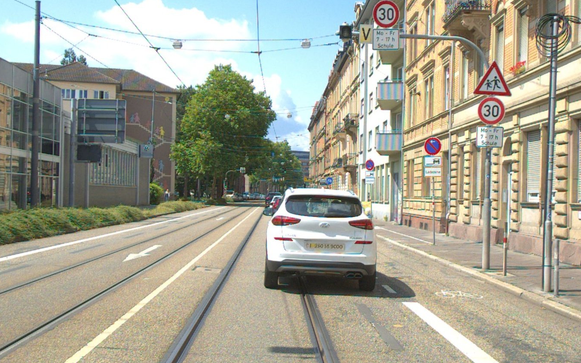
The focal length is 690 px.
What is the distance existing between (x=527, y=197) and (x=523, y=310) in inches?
431

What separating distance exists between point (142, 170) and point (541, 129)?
174 feet

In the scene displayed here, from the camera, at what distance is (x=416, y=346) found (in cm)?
744

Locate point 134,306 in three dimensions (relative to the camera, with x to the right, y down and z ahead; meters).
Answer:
(-2.11, 1.60, 9.35)

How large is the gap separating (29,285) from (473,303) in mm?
7077

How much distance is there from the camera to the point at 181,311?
9.19 metres

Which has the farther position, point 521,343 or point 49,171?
point 49,171

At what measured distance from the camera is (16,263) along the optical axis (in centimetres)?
1459

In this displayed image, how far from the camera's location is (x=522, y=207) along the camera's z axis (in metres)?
20.4

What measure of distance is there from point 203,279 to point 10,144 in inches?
965

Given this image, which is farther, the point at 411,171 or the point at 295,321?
the point at 411,171

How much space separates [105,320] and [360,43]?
8.94 meters

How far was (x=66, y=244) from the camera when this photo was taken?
2037 cm

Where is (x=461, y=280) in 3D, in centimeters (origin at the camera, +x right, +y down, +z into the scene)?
(341, 189, 1380)

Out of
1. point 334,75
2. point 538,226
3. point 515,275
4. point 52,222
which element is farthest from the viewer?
point 334,75

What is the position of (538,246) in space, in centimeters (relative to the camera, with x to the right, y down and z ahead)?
(671, 169, 1869)

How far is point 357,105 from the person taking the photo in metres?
61.0

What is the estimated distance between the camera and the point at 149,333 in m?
7.59

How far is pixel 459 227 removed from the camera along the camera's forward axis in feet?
87.6

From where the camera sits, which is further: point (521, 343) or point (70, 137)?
point (70, 137)

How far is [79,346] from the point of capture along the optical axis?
268 inches

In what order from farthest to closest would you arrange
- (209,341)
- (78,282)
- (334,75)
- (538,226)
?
(334,75) → (538,226) → (78,282) → (209,341)

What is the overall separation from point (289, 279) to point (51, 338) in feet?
15.2
